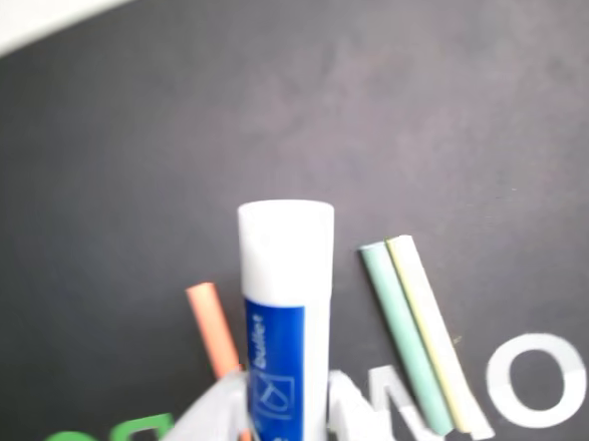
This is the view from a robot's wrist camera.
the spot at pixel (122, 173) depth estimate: 149 mm
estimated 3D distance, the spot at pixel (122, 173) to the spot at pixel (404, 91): 119 mm
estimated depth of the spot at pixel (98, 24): 141 mm
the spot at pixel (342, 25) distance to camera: 131 mm
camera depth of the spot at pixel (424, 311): 134 mm
